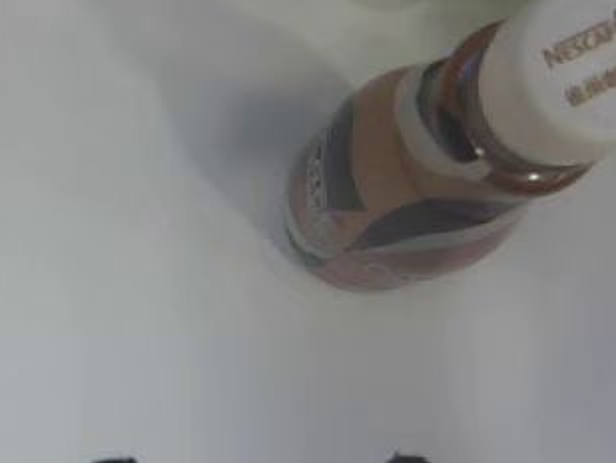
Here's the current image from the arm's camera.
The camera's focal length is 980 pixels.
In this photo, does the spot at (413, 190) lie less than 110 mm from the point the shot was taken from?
no
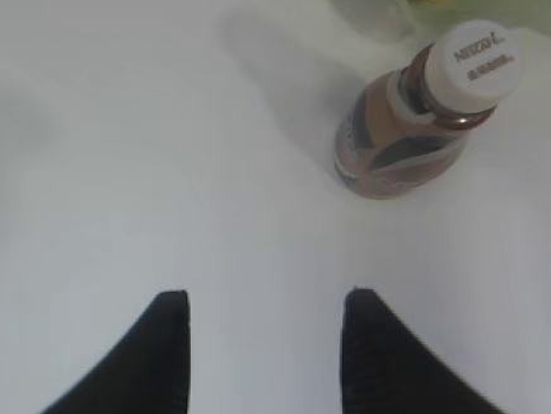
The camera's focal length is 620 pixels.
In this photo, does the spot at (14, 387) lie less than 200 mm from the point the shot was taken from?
no
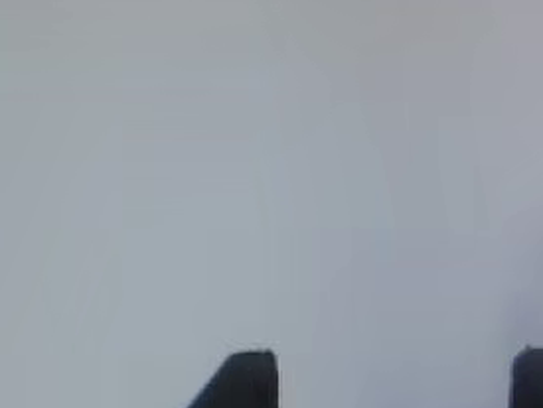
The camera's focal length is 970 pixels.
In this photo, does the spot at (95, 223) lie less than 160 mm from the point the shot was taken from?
no
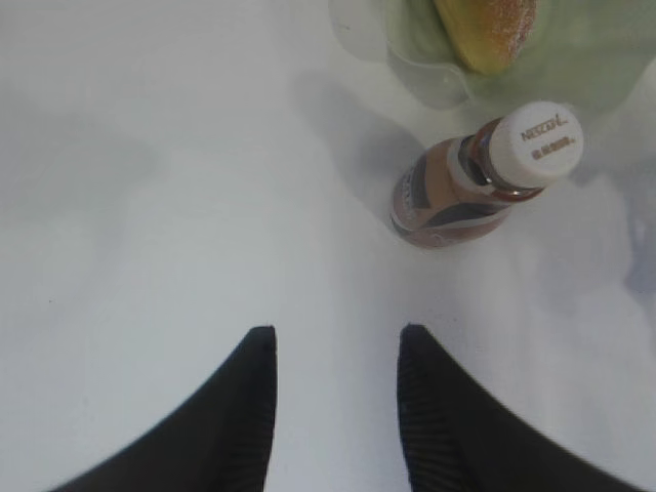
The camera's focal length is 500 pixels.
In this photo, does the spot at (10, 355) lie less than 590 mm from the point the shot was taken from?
yes
